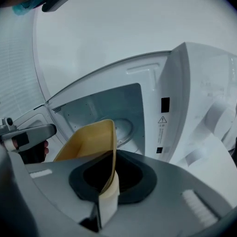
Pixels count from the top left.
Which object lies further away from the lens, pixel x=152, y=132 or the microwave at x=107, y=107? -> The microwave at x=107, y=107
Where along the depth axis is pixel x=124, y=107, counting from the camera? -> 38.3 cm
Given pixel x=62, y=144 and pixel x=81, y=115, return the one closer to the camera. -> Pixel x=62, y=144
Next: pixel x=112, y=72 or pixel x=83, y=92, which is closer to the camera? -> Pixel x=112, y=72
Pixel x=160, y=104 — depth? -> 9.6 cm
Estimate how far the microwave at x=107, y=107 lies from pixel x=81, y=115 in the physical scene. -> 15.5 cm
